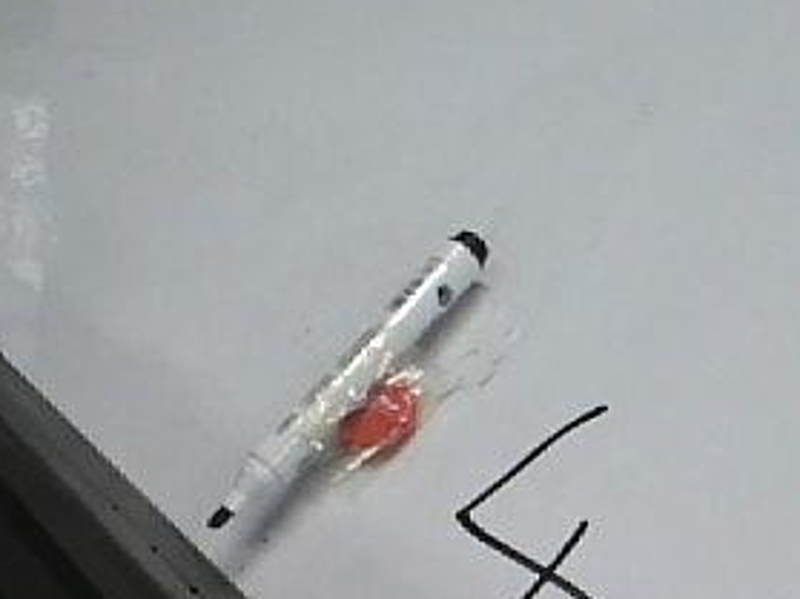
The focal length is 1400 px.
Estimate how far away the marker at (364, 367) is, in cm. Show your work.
Real size ≈ 12.9 cm
Edge pixels: (216, 529), (479, 242)
Apparent size = √((479 - 216)² + (529 - 242)²) = 389 px
Distance = focal length · real size / apparent size = 1400 · 12.9 / 389 = 46.4 cm
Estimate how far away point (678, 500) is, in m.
0.382
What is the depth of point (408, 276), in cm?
49.8
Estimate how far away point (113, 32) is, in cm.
72.7
